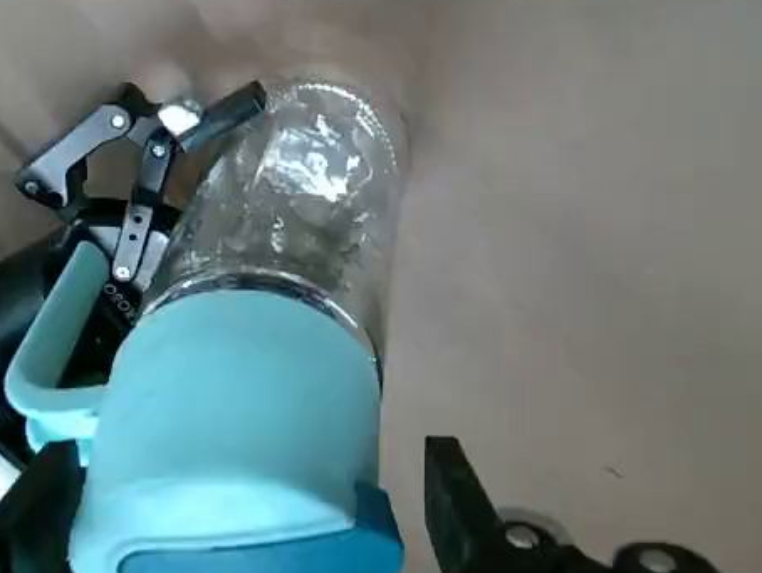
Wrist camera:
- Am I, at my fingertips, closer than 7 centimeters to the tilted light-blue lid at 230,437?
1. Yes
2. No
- 1. Yes
